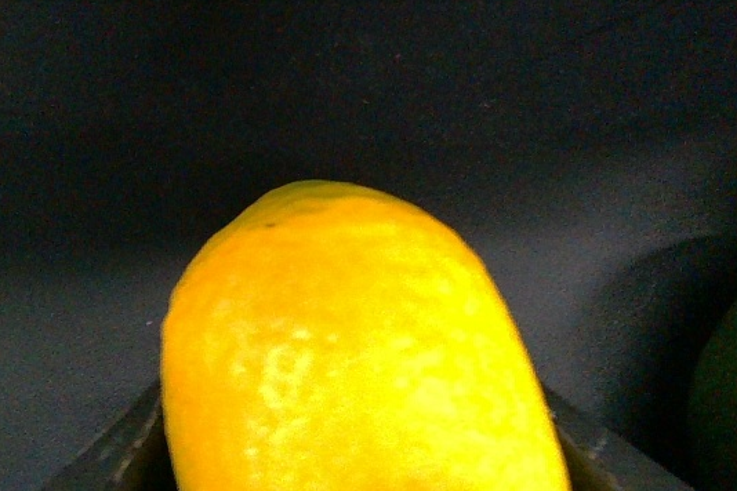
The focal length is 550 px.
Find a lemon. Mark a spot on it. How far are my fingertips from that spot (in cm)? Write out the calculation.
Where the fingertips would meet: pixel (340, 390), depth: about 10.0 cm
Lemon: pixel (366, 399), depth: about 6.3 cm
Forward = object depth - fingertip depth = 6.3 - 10.0 = -3.7 cm
Right of the fingertips: about 0.0 cm
Down from the fingertips: about -0.7 cm
Distance = sqrt(forward^2 + right^2 + down^2) = sqrt((-3.7)^2 + 0.0^2 + (-0.7)^2) = 3.8 cm
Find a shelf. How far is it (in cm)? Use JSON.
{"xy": [271, 66], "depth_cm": 13.2}
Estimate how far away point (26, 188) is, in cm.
12.7
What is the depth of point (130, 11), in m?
0.133
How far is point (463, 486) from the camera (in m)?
0.063
